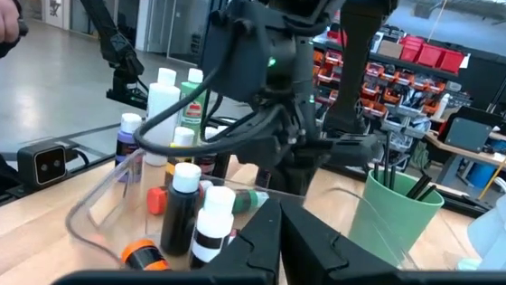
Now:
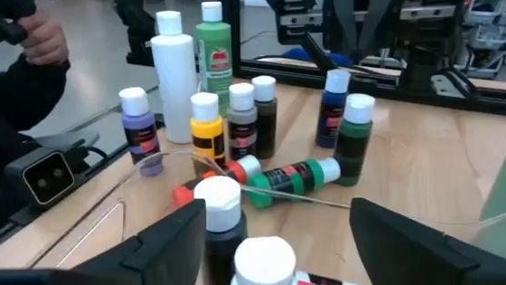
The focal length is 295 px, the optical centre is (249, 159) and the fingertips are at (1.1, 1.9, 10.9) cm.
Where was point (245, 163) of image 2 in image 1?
[203, 182]
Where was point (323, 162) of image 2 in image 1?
[259, 193]
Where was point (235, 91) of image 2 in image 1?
[206, 131]
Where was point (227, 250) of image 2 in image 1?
[187, 204]
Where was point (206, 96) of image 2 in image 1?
[185, 130]
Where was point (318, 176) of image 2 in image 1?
[253, 201]
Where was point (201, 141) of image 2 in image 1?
[175, 160]
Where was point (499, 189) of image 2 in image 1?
[358, 215]
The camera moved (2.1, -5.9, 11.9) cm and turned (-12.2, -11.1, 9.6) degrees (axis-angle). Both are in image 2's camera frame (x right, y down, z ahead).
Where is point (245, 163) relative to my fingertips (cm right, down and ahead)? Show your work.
Match in image 1: (203, 182)
Lens distortion: small
Corrected for the turn = (203, 182) rotated by (12.2, 11.1, -9.6) degrees = (260, 122)
Disparity in y = 122 - 163 = -41 px
Pixels from centre = 122 - 159 = -37 px
Depth = (focal length * move down - pixels from centre * move ahead) / disparity = (295 * (-5.9) - (-37) * 11.9) / (-41) = (-1740.5 - (-440.3)) / (-41) = -1300.2 / (-41) = 31.7 cm
Right of the camera = (x - centre x) * depth / focal length = (245 - 249) * 31.7 / 295 = -0.4 cm
Down from the camera = (y - centre y) * depth / focal length = (163 - 159) * 31.7 / 295 = 0.4 cm
Offset = (right, down, depth) - fingertips = (-0.4, 0.4, 31.7) - (1.1, 1.9, 10.9) = (-1.5, -1.5, 20.8) cm
Is that point where the fingertips would close? no
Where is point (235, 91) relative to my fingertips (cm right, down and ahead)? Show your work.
Match in image 1: (206, 131)
Lens distortion: small
Corrected for the turn = (206, 131) rotated by (12.2, 11.1, -9.6) degrees = (253, 69)
Disparity in y = 69 - 91 = -22 px
Pixels from centre = 69 - 159 = -90 px
Depth = (focal length * move down - pixels from centre * move ahead) / disparity = (295 * (-5.9) - (-90) * 11.9) / (-22) = (-1740.5 - (-1071)) / (-22) = -669.5 / (-22) = 30.4 cm
Right of the camera = (x - centre x) * depth / focal length = (235 - 249) * 30.4 / 295 = -1.4 cm
Down from the camera = (y - centre y) * depth / focal length = (91 - 159) * 30.4 / 295 = -7.0 cm
Offset = (right, down, depth) - fingertips = (-1.4, -7.0, 30.4) - (1.1, 1.9, 10.9) = (-2.5, -8.9, 19.5) cm
Is that point where the fingertips would close? no
